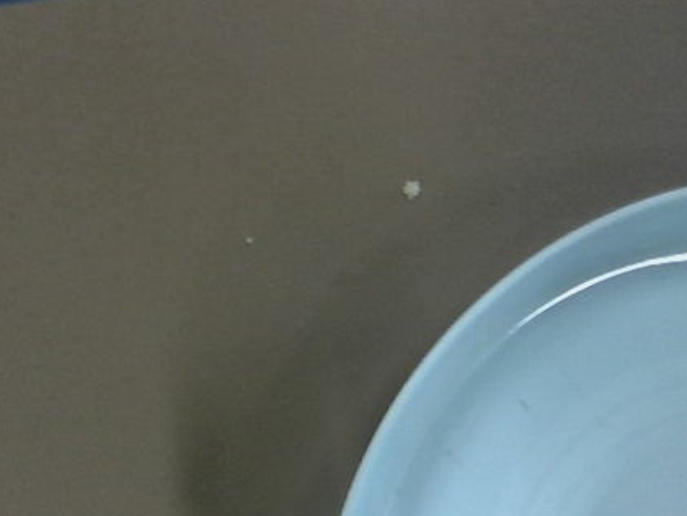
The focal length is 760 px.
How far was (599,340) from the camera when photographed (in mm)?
163

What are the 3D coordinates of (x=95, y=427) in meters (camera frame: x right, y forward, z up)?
(-0.051, 0.153, -0.035)

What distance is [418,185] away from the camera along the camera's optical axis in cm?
16.5

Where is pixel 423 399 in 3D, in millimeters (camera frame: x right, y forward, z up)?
(16, 157, -29)

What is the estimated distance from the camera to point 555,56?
17.2 cm

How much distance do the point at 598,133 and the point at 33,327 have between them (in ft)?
0.420

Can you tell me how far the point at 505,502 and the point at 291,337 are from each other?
57 mm

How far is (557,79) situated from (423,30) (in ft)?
0.103

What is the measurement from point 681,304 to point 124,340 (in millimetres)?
118

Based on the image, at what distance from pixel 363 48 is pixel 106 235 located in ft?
0.219

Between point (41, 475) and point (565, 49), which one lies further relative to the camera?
point (565, 49)

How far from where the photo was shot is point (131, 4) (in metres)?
0.157

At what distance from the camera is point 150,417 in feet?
0.509

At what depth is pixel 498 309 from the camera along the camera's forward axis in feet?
0.521

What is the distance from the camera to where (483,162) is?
16.8 cm

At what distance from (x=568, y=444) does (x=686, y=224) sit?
0.052m

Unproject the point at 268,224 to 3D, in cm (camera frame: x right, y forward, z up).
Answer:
(-1.6, 16.0, 0.7)

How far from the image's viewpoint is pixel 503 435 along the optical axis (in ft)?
0.522

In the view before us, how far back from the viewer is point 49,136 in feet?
0.504
